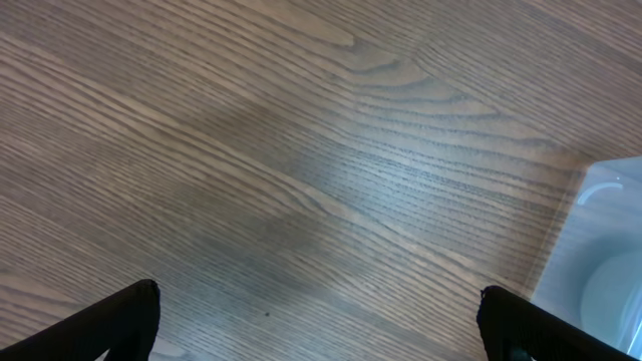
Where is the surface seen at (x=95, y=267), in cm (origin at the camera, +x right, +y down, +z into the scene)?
(-17.7, 6.7, 25.1)

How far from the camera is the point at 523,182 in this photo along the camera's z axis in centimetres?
26.6

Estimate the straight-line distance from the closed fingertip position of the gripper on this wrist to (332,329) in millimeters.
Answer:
187

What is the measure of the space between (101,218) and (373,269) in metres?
0.22

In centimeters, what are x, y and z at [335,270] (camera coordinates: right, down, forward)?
(1.0, 7.1, 26.0)

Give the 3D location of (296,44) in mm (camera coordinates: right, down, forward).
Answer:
(-20, -108, 255)

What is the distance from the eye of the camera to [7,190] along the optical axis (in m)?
0.25

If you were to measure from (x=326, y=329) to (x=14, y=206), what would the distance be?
0.26 m

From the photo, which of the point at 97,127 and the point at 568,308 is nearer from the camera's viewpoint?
the point at 97,127

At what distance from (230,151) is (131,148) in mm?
76

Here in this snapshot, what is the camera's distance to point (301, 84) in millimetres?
255

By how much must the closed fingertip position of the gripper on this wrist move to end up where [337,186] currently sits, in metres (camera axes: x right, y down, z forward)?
(0.013, -0.030, 0.163)

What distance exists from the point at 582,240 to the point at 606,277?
0.04 meters

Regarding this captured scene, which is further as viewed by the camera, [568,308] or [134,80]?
[568,308]

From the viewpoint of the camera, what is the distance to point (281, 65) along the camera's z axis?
25.4 centimetres

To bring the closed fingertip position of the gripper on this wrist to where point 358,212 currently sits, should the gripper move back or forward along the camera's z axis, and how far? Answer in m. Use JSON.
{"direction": "forward", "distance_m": 0.165}

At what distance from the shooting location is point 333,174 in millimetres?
258

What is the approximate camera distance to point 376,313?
26.3 cm

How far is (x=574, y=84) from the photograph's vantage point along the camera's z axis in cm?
26.6

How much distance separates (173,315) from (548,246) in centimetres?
31.0

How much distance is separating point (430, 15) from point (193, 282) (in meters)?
0.28

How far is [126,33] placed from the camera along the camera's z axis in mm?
248

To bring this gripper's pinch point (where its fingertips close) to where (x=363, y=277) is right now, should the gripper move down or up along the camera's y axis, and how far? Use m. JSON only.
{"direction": "down", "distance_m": 0.043}

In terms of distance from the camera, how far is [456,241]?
0.26 metres
